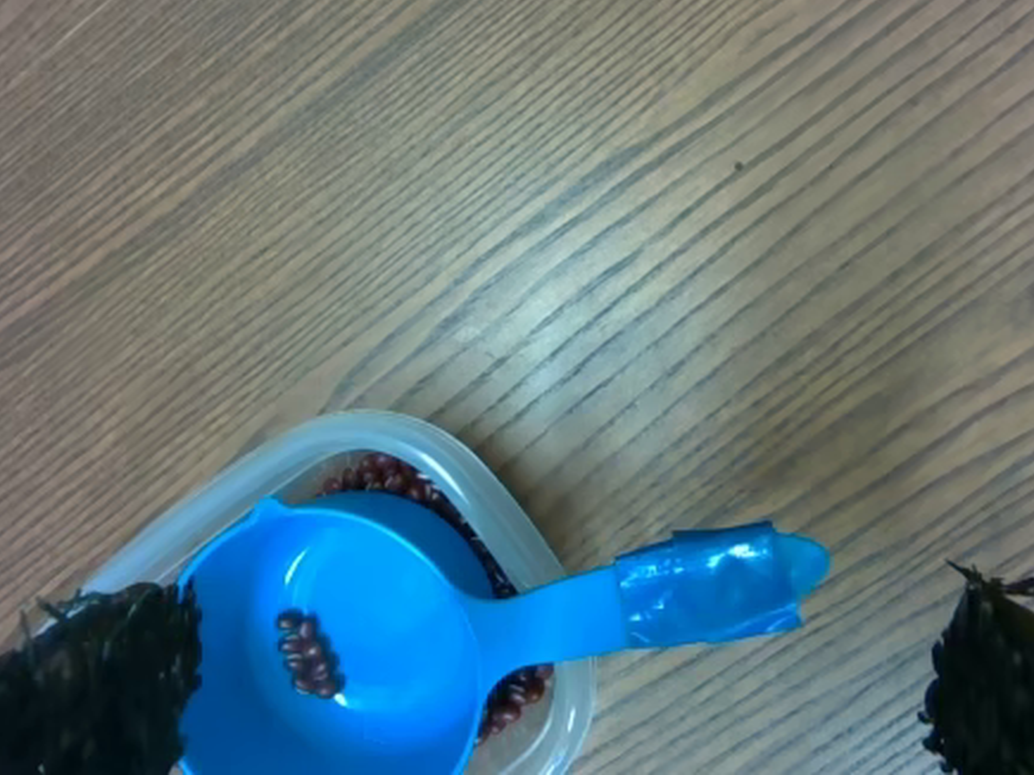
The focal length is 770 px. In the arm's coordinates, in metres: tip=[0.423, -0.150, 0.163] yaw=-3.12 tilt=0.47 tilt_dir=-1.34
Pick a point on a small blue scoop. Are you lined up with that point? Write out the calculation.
Small blue scoop: pixel (357, 559)
Spot straight below the gripper: (629, 460)
Offset right in the image ≈ -0.082 m
Offset up in the image ≈ -0.027 m
Image right, in the arm's axes = (cos(yaw), sin(yaw)) = (cos(-3.12), sin(-3.12)) = (-1.000, -0.022)
Image up, in the arm's axes = (-sin(yaw), cos(yaw)) = (0.022, -1.000)
Move = offset right × image right + offset up × image up = -0.082 × (-1.000, -0.022) + (-0.027) × (0.022, -1.000) = (0.081, 0.029) m
Goal = tip + move = (0.423, -0.150) + (0.081, 0.029) = (0.504, -0.121) m
Length of the move = √(0.081² + 0.029²) = 0.086 m
Lined up (within 0.02 m)? 0.086 ≥ 0.02, so no
